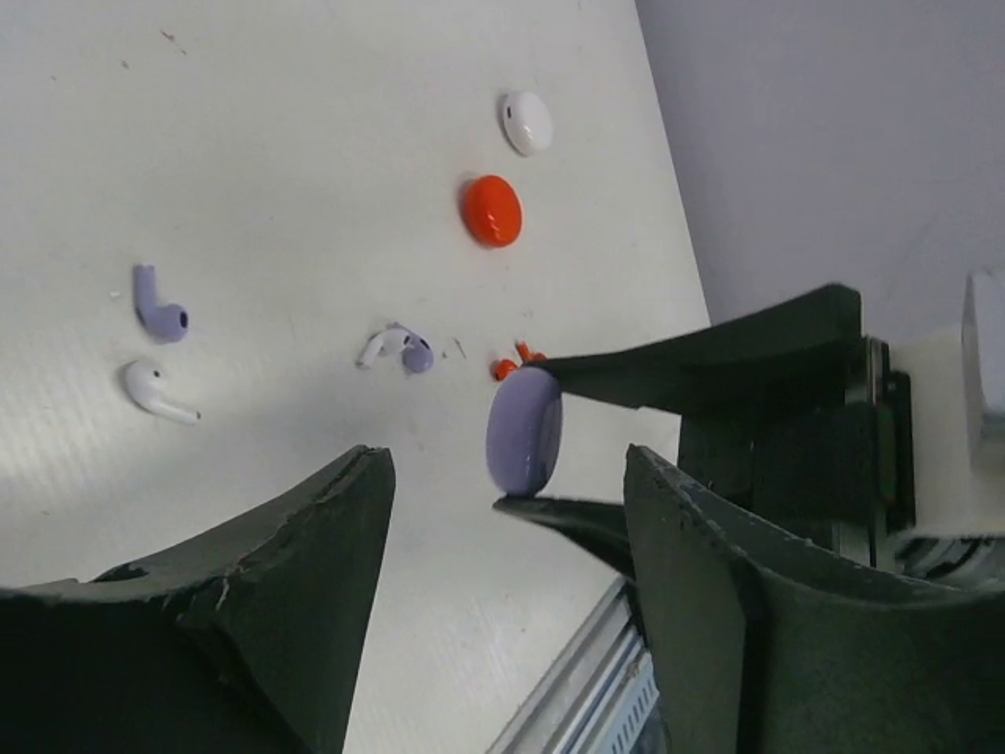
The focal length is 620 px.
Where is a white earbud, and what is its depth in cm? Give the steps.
Location: (145, 377)
Edge pixels: (130, 363), (178, 422)
Apparent size = sqrt((178 - 130)**2 + (422 - 363)**2) = 76 px
True size ~ 2.9 cm
Depth = focal length * true size / apparent size = 620 * 2.9 / 76 = 23.7 cm
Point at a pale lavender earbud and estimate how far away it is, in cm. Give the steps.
Location: (165, 322)
Edge pixels: (134, 277), (179, 339)
Apparent size = sqrt((179 - 134)**2 + (339 - 277)**2) = 77 px
True size ~ 3.0 cm
Depth = focal length * true size / apparent size = 620 * 3.0 / 77 = 24.2 cm
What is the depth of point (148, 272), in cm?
24.4
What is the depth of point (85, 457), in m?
0.22
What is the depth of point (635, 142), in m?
0.67
